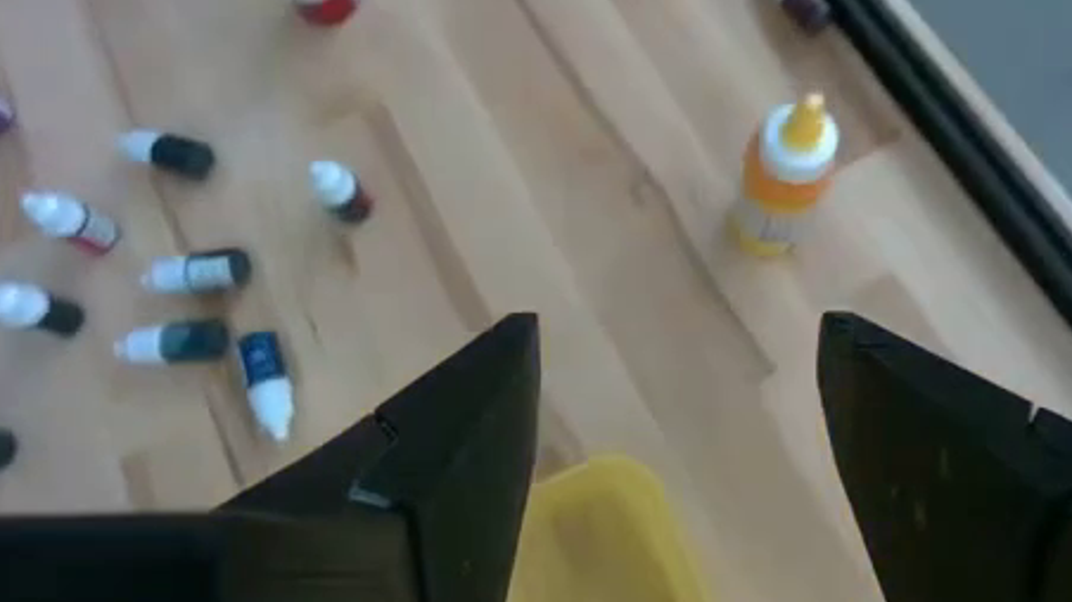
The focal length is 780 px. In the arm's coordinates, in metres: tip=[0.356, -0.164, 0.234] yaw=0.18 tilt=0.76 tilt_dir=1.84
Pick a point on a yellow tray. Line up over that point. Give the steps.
Yellow tray: pixel (608, 591)
Going straight down, the gripper lands at: (690, 485)
Error right in the picture ≈ -0.035 m
Error up in the picture ≈ -0.042 m
Picture right, in the arm's axes = (cos(yaw), sin(yaw)) = (cos(0.18), sin(0.18)) = (0.984, 0.179)
Picture up, in the arm's axes = (-sin(yaw), cos(yaw)) = (-0.179, 0.984)
Move = error right × picture right + error up × picture up = -0.035 × (0.984, 0.179) + (-0.042) × (-0.179, 0.984) = (-0.027, -0.048) m
Target = tip + move = (0.356, -0.164) + (-0.027, -0.048) = (0.329, -0.212) m
Distance to move = √((-0.027)² + (-0.048)²) = 0.055 m
Lined up before moving (within 0.02 m)? 0.055 ≥ 0.02, so no
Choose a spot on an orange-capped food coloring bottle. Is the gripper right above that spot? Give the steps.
Orange-capped food coloring bottle: pixel (793, 148)
Going straight down, the gripper lands at: (690, 485)
Error right in the picture ≈ 0.039 m
Error up in the picture ≈ 0.109 m
Picture right, in the arm's axes = (cos(yaw), sin(yaw)) = (cos(0.18), sin(0.18)) = (0.984, 0.179)
Picture up, in the arm's axes = (-sin(yaw), cos(yaw)) = (-0.179, 0.984)
Move = error right × picture right + error up × picture up = 0.039 × (0.984, 0.179) + 0.109 × (-0.179, 0.984) = (0.019, 0.114) m
Target = tip + move = (0.356, -0.164) + (0.019, 0.114) = (0.375, -0.050) m
Distance to move = √(0.019² + 0.114²) = 0.116 m
Lined up (within 0.02 m)? 0.116 ≥ 0.02, so no
